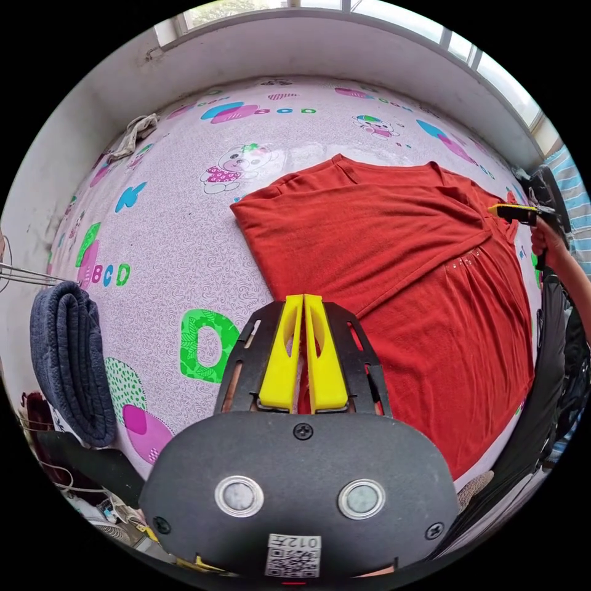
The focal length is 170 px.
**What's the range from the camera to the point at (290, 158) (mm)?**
233 mm

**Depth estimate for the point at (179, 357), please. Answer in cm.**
17.8 cm

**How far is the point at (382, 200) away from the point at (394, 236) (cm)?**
6.1 cm

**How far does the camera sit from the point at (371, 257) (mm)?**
188 mm

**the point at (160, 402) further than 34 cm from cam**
No

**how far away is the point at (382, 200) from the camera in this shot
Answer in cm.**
20.5 cm

